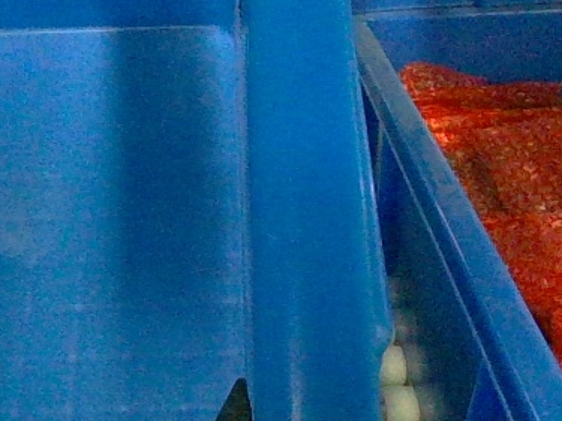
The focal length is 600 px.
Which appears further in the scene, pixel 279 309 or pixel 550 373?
pixel 550 373

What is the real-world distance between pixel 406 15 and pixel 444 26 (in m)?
0.032

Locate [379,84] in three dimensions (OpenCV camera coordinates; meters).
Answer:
(0.057, -0.073, 0.364)

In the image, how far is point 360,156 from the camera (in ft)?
0.278

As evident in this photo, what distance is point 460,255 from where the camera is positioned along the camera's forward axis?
0.804 feet

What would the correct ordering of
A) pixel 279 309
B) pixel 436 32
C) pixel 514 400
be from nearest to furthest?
1. pixel 279 309
2. pixel 514 400
3. pixel 436 32

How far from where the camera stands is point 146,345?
23.3cm

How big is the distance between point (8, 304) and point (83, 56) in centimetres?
12.8

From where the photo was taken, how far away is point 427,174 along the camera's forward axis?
0.996ft

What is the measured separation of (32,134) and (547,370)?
234 millimetres

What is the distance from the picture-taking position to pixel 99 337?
233mm

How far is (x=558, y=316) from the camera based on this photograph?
315 millimetres

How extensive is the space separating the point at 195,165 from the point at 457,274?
12.1 centimetres

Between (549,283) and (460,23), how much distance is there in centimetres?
26.6

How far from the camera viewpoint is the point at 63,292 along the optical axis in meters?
0.242

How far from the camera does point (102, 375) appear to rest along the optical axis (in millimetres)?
226

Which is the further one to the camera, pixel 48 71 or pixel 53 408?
pixel 48 71

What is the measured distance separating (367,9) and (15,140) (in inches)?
12.85

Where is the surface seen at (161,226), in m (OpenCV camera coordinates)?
(-0.052, 0.007, 0.258)

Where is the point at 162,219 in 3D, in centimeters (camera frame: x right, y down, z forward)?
(-5.2, 0.4, 26.0)

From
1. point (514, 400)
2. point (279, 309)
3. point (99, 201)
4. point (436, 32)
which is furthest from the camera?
point (436, 32)

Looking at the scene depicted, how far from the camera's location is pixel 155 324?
0.777 feet

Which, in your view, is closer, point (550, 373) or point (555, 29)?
point (550, 373)
